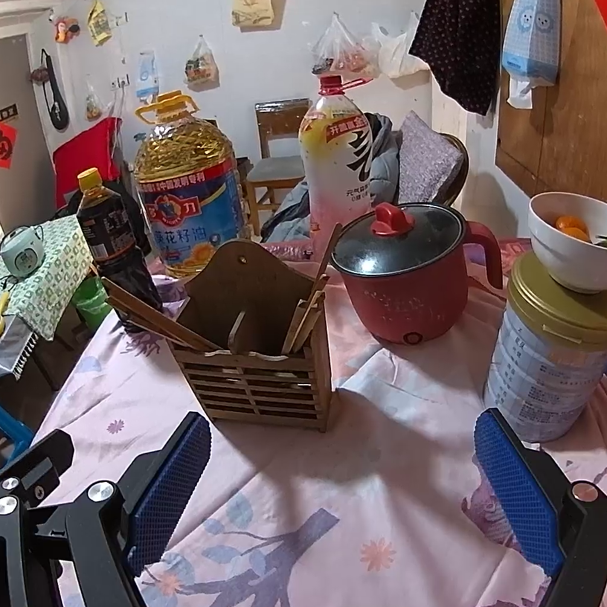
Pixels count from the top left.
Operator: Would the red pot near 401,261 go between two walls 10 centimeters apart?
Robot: no
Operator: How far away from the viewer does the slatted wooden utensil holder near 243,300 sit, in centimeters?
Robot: 35.5 centimeters
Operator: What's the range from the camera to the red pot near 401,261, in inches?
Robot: 15.4 inches
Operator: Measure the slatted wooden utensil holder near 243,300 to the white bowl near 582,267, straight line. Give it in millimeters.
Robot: 304 millimeters
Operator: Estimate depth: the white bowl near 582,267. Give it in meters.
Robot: 0.243 meters
